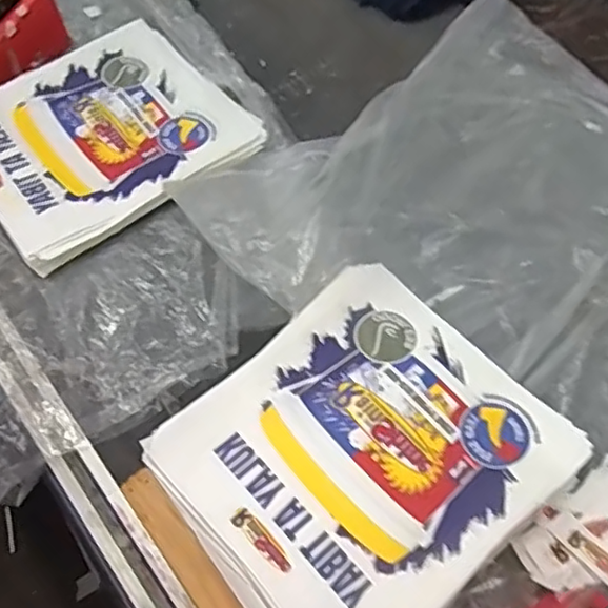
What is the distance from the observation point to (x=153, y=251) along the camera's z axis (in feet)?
3.03

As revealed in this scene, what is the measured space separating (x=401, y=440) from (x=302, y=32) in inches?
30.35

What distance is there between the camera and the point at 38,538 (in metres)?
1.46

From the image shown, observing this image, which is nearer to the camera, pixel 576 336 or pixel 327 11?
pixel 576 336

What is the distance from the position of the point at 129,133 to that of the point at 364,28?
457mm

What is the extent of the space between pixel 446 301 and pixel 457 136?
28.0 cm

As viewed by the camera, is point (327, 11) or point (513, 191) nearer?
point (513, 191)

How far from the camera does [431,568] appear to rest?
67.5 cm

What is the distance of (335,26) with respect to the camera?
118.9cm

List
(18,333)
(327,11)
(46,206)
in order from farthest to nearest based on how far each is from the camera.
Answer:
(327,11), (46,206), (18,333)

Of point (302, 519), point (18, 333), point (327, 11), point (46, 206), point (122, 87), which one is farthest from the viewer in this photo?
point (327, 11)

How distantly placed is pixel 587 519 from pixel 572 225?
16.03 inches

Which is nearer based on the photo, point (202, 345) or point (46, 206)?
point (202, 345)

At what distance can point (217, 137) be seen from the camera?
3.314ft

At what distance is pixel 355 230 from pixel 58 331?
1.347ft

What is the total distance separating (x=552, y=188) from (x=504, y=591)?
57.0 cm

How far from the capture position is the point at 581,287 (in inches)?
34.94

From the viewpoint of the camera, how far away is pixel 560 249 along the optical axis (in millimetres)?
918

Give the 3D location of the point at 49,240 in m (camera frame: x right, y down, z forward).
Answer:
(-0.341, -0.085, 0.886)

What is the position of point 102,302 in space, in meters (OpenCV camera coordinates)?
(-0.266, -0.002, 0.871)

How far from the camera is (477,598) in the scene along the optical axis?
690 mm

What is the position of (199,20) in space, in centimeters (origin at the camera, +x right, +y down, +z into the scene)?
(-17.0, -45.5, 109.8)

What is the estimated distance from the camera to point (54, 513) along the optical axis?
1483 millimetres
